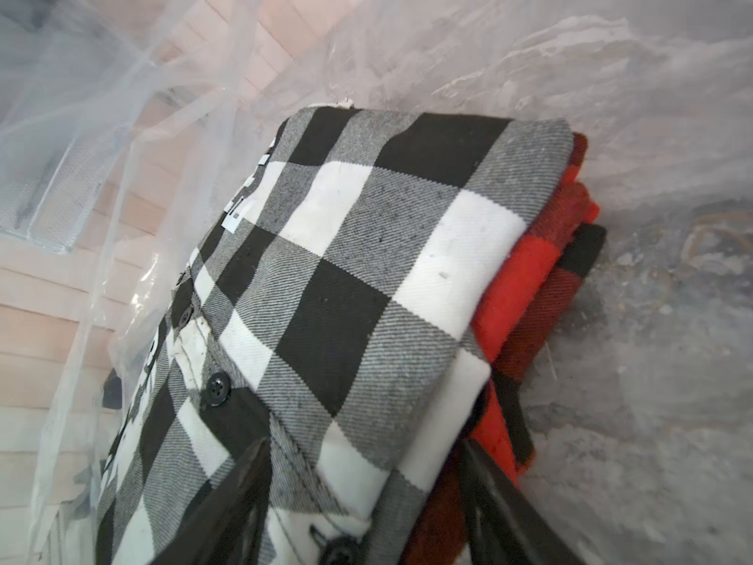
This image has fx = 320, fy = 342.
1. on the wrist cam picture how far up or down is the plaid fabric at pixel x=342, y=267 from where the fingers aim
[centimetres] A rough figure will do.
Offset is 4 centimeters up.
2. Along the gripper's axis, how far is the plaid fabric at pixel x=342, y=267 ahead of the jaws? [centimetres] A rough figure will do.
5 centimeters along the approach axis.
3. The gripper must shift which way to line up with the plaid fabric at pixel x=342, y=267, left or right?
Left for the plaid fabric at pixel x=342, y=267.
